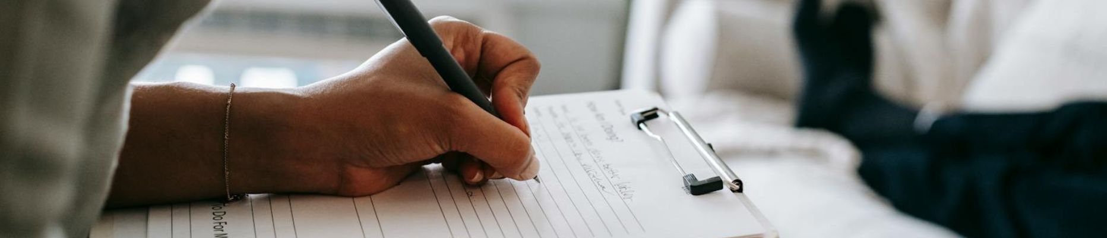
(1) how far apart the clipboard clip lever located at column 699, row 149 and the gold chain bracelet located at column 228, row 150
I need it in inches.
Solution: approximately 10 inches
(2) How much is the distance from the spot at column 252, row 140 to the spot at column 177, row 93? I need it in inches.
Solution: approximately 2 inches
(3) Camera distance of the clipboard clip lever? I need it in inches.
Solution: approximately 29 inches
